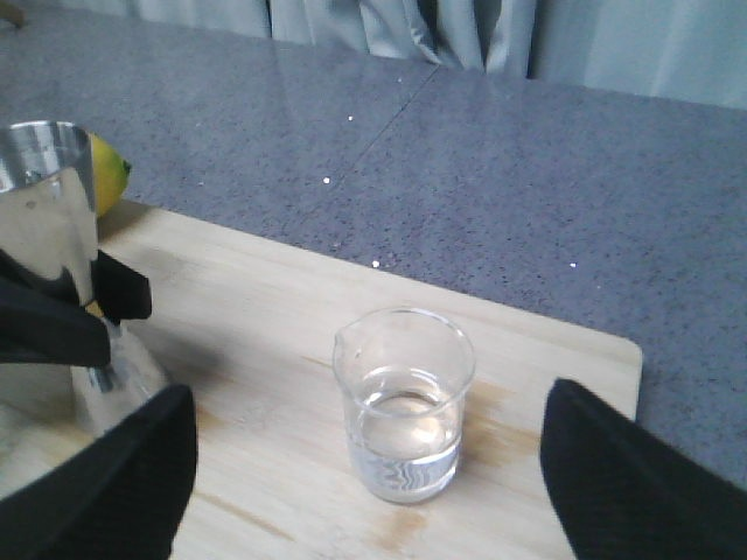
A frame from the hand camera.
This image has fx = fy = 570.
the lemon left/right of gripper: left
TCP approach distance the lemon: 24.1 centimetres
